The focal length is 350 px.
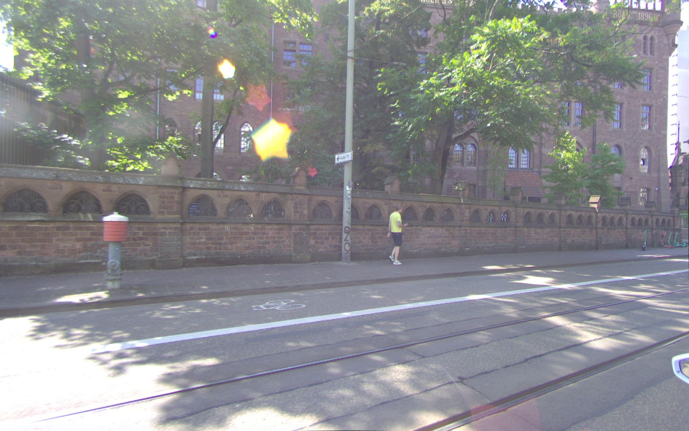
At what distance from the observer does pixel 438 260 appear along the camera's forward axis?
1162 cm

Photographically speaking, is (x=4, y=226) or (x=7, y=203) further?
(x=7, y=203)

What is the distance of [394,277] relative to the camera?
9.04 meters

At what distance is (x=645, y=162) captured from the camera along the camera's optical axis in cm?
3372

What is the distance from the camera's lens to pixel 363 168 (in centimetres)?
2065

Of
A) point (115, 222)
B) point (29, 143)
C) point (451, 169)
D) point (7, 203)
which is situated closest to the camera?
point (115, 222)

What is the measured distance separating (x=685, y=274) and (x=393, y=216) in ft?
27.7

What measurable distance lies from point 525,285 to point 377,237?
5.06 metres

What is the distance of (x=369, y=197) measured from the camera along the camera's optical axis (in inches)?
468

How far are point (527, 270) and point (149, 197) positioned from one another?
1097 cm

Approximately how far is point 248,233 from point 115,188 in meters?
3.26

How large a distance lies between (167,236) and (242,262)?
6.30 feet

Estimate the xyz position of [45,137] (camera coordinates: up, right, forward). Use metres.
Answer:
(1.98, -7.67, 8.96)

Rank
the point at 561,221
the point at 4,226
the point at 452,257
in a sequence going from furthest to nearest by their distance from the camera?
the point at 561,221 → the point at 452,257 → the point at 4,226

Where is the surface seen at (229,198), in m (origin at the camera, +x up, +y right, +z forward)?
(0.51, -3.23, 9.71)

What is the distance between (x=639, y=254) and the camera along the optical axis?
16.6 meters

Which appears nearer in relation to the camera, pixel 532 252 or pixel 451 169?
pixel 532 252

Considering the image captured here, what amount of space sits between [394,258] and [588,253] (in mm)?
10185

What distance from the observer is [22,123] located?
8886 mm

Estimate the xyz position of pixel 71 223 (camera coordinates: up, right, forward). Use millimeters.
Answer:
(-110, -6089, 7802)

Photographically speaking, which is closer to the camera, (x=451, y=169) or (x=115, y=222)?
(x=115, y=222)

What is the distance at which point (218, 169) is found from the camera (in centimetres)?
2758

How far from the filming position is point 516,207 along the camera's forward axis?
1581 cm
